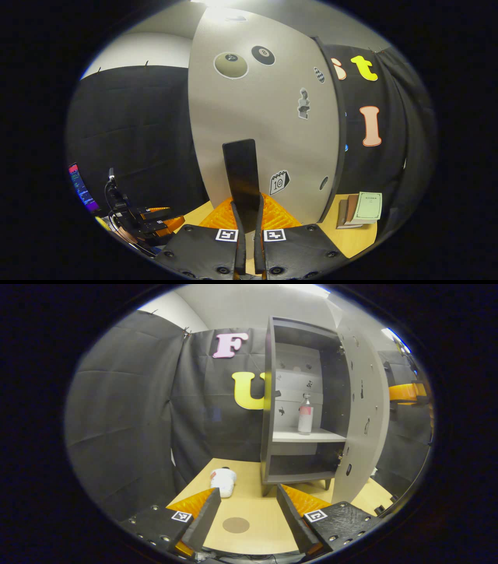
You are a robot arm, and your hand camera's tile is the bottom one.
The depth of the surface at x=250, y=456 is 97.3 centimetres.
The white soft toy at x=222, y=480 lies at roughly 54.6 centimetres from the camera.
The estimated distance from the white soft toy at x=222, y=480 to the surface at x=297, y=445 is 50.7 centimetres.
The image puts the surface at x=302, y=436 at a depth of 48.9 centimetres.
